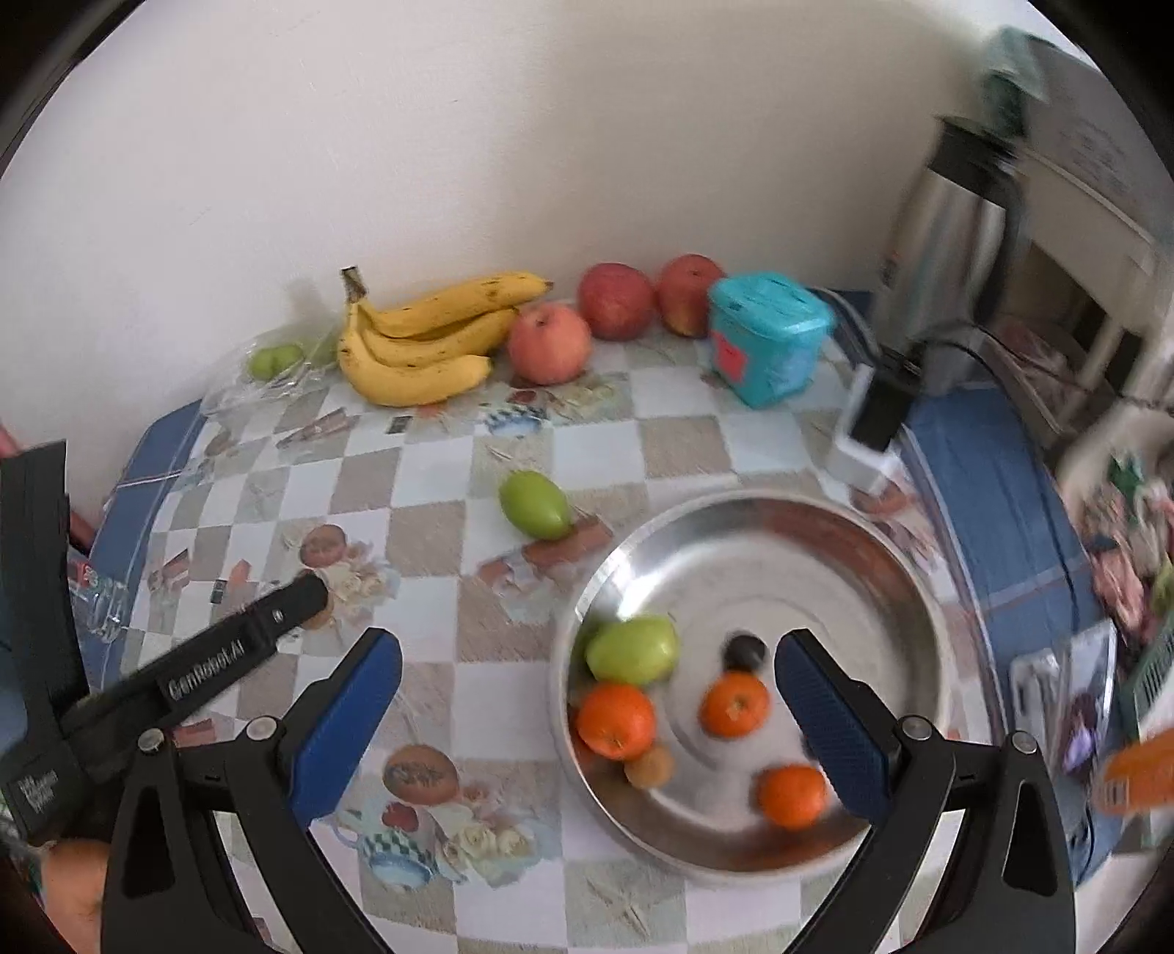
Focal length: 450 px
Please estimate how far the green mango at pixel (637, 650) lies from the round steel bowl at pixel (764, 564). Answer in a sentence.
I'd say 110 millimeters.
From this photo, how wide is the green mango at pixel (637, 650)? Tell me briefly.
Around 51 millimeters across.
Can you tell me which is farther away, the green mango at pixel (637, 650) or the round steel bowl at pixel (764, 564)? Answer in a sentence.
The more distant is the round steel bowl.
